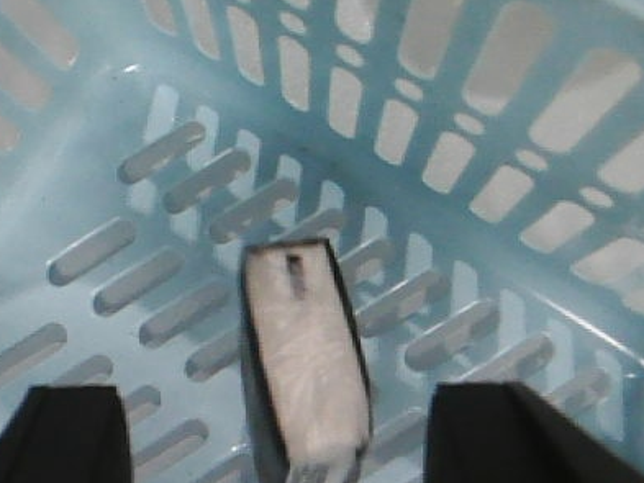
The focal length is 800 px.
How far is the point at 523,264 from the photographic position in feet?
0.98

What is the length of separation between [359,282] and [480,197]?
6.0 cm

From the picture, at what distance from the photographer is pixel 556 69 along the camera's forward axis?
0.583ft

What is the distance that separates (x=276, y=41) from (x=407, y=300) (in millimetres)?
111

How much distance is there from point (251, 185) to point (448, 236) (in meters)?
0.08

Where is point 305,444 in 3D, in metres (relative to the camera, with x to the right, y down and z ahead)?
(-0.003, 0.037, 0.149)

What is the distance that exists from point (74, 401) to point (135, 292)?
0.20 metres

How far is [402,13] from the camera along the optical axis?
192 millimetres

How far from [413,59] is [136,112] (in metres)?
0.14

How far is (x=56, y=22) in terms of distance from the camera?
27.1 centimetres

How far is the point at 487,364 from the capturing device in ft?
0.99

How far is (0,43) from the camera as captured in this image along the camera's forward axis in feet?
0.84

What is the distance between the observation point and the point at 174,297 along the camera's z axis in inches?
12.06

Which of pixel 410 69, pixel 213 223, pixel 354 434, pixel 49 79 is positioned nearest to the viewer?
pixel 354 434

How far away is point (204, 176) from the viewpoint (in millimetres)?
313

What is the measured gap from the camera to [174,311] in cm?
30.6

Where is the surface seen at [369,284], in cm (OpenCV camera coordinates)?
(1.8, 1.6, 30.6)

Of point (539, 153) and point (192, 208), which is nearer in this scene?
point (539, 153)

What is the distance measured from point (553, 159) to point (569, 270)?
7.9 centimetres

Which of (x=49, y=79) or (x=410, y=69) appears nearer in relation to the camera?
(x=410, y=69)

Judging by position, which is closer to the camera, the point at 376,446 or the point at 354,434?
the point at 354,434

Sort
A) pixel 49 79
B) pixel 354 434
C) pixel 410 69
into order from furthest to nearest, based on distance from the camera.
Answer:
pixel 49 79 > pixel 410 69 > pixel 354 434

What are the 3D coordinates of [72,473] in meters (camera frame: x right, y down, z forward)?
(-0.029, 0.027, 0.092)
